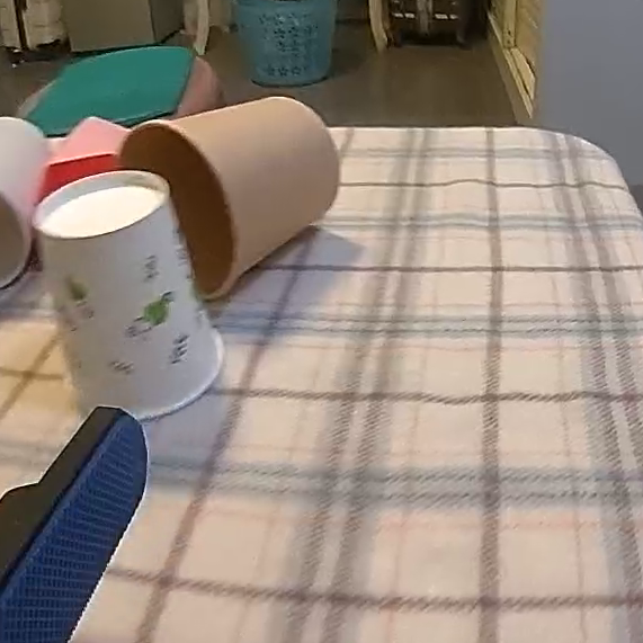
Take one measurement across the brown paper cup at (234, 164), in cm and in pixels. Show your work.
Physical span ≈ 7.2 cm
Endpoints: (202, 113), (284, 243)
Span in the image = √((284 − 202)² + (243 − 113)²) = 154 px
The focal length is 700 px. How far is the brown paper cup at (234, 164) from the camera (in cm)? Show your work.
Distance = focal length × physical span / span in the image = 700 × 7.2 / 154 = 32.7 cm
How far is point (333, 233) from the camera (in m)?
0.377
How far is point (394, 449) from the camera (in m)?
0.242
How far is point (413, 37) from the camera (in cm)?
254.4
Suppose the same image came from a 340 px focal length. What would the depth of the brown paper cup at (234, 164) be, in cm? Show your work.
Distance = focal length × physical span / span in the image = 340 × 7.2 / 154 = 15.9 cm
